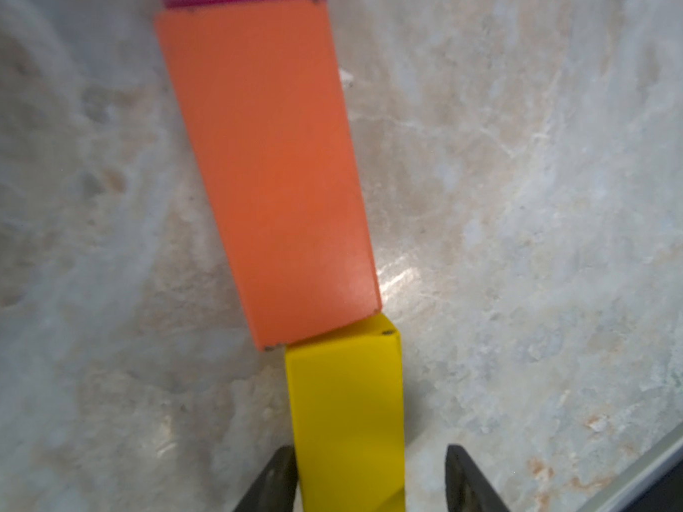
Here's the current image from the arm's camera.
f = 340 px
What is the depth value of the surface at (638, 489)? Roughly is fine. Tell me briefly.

Close to 14 centimetres.

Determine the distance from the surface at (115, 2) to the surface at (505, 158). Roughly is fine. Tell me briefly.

I get 10 centimetres.

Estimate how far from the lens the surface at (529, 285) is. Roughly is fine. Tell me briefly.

Approximately 11 centimetres.

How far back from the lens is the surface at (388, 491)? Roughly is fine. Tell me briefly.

About 9 centimetres.

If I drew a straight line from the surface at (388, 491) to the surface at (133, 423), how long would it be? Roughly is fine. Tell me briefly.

Estimated: 7 centimetres.

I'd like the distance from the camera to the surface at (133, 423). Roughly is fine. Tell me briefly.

I'd say 9 centimetres.

